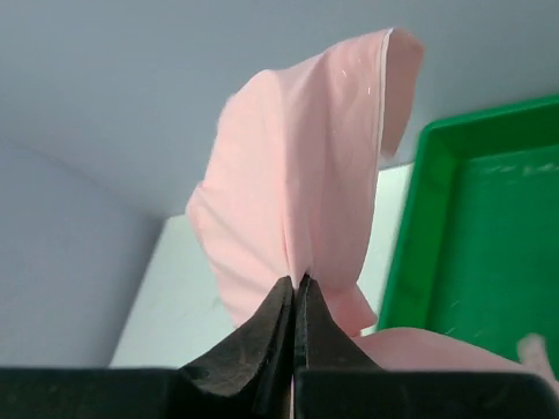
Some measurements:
Q: i need the depth for pixel [210, 42]
(in cm)
A: 47.0 centimeters.
Q: Point to the tray.
A: [536, 259]
